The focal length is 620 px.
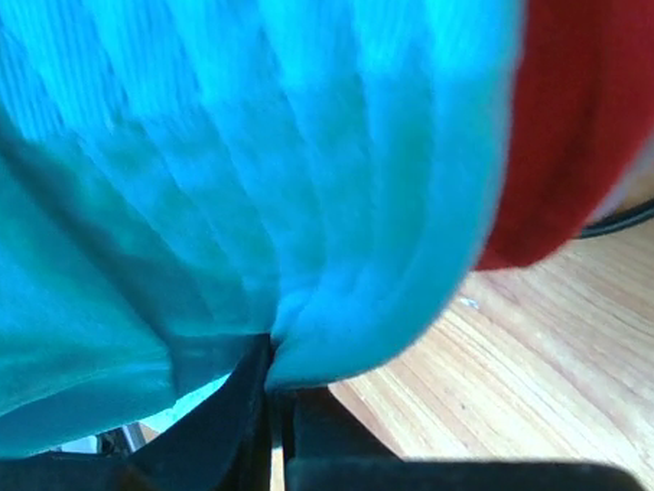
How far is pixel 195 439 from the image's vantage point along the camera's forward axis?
3.36 inches

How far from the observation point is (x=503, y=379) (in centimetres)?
22.2

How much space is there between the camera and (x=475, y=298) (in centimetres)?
23.2

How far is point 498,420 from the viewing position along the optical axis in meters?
0.223

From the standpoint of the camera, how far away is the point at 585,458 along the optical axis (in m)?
0.195

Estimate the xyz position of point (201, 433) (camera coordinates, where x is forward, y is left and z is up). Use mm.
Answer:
(87, 18, -27)

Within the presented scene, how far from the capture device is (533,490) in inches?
1.29

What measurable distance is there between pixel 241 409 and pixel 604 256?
13.7cm

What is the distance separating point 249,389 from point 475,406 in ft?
0.483

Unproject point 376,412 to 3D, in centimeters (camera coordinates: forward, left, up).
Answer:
(28.2, -2.2, -7.6)

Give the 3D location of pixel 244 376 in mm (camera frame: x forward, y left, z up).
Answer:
(114, 15, -24)

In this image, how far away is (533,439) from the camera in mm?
212

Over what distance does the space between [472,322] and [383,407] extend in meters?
0.069

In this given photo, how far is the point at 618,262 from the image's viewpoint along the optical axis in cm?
18.6

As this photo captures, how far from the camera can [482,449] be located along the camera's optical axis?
23.0 cm

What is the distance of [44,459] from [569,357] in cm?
19.2
